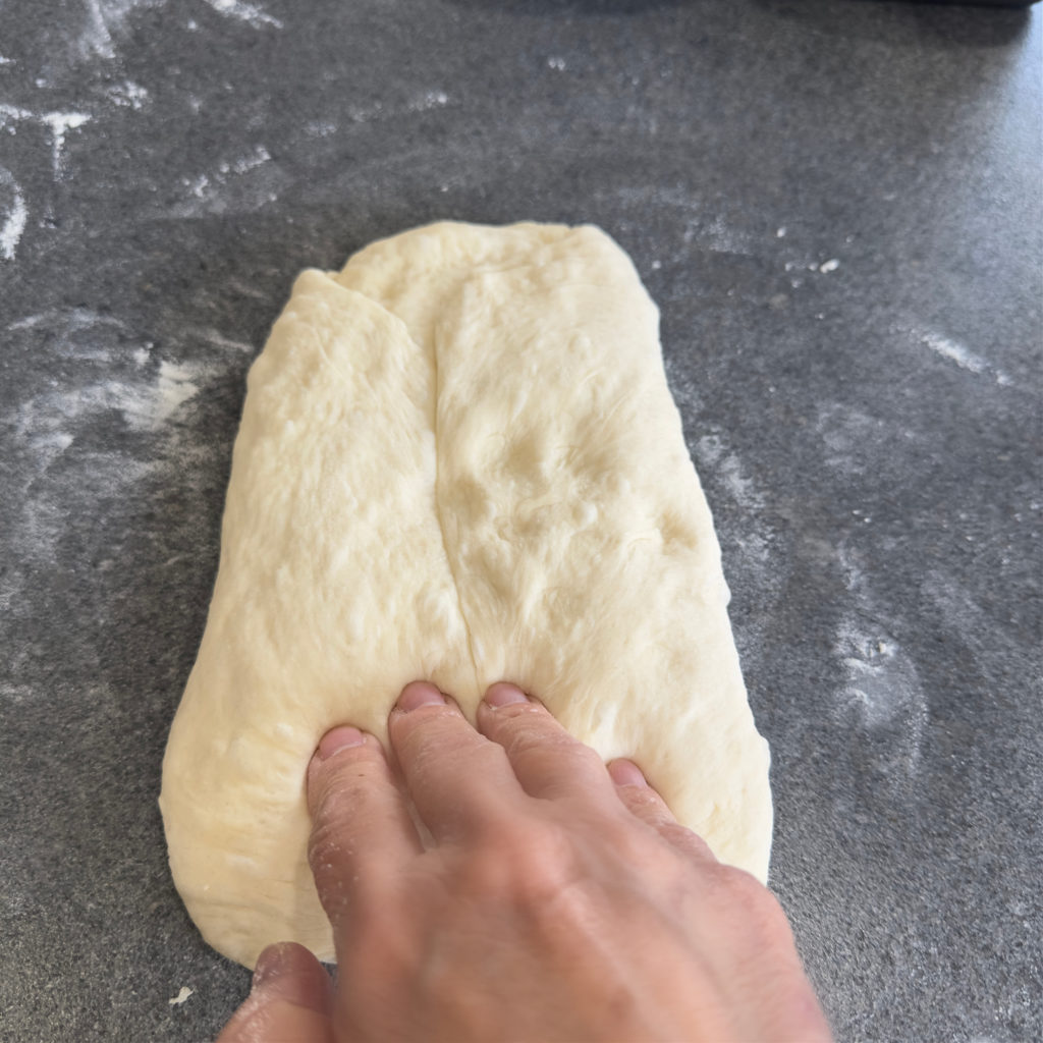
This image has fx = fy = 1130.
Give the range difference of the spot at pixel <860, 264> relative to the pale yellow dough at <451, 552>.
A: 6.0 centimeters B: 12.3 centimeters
B
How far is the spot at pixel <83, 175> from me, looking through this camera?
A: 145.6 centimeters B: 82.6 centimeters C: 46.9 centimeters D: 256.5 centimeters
C
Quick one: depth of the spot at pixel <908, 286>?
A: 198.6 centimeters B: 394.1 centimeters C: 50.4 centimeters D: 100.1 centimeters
C
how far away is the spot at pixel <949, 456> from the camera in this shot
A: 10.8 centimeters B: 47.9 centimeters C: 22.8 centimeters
B
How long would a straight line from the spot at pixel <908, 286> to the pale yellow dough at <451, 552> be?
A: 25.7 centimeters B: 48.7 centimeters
A
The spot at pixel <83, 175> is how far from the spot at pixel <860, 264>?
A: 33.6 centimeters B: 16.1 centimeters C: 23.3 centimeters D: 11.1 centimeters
A
